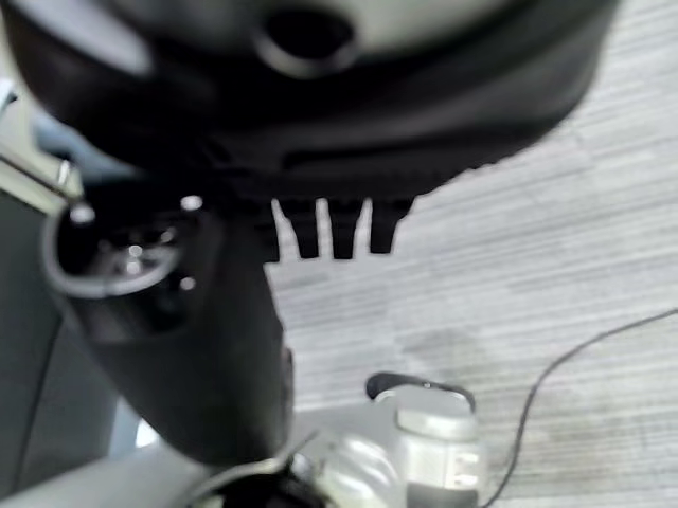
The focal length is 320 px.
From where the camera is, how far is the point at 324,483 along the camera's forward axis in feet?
0.615

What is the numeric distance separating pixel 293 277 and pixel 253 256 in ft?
2.114

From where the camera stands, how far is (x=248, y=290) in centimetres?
7.8

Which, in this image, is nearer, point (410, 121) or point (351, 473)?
point (410, 121)

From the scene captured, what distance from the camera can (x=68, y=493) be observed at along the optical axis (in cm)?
15.9

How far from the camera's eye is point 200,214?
6.7 cm

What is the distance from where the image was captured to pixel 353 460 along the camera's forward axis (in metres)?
0.214

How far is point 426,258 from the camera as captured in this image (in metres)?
0.632

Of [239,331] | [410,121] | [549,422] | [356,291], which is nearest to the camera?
[410,121]

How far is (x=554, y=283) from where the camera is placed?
552 mm

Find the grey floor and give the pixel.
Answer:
(550, 254)

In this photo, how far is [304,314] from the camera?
2.199ft

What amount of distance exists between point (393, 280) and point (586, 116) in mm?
505

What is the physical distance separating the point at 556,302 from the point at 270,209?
607 mm

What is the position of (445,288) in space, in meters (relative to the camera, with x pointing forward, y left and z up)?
(0.600, -0.202, -0.044)

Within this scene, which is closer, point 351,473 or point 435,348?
point 351,473

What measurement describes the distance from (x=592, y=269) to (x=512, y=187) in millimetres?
203

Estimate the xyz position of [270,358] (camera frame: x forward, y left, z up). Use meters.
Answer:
(0.094, 0.020, -0.028)
